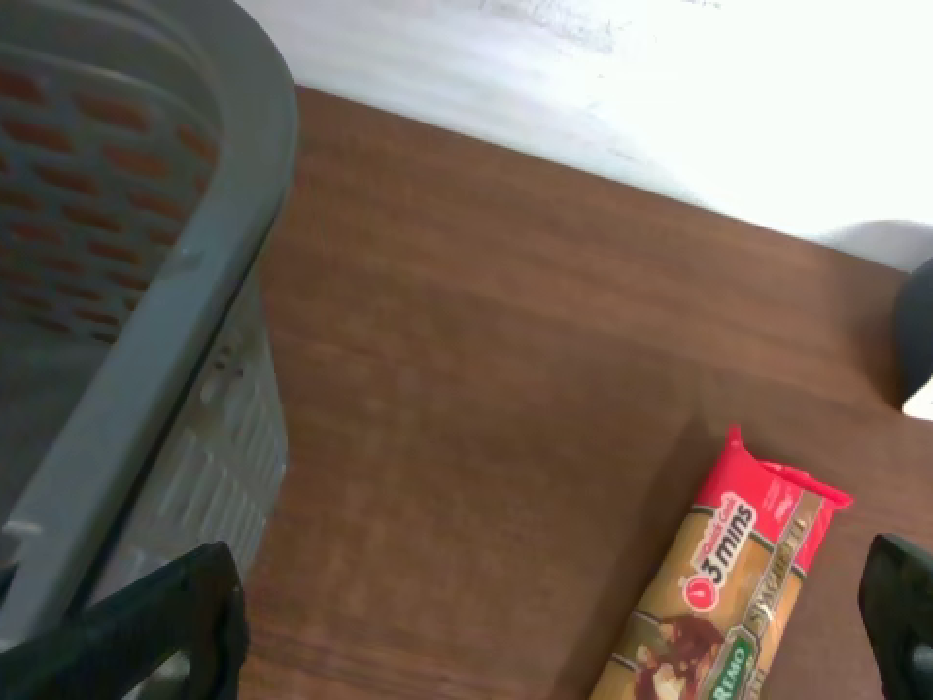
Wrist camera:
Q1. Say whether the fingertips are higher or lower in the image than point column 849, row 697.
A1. higher

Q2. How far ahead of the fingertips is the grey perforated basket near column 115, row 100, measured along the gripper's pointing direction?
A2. 6.4 in

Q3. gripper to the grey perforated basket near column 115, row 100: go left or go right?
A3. left

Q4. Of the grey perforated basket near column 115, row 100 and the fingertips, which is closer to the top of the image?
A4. the grey perforated basket near column 115, row 100

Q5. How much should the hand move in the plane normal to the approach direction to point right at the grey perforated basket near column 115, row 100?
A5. left by 6.0 in and up by 2.2 in

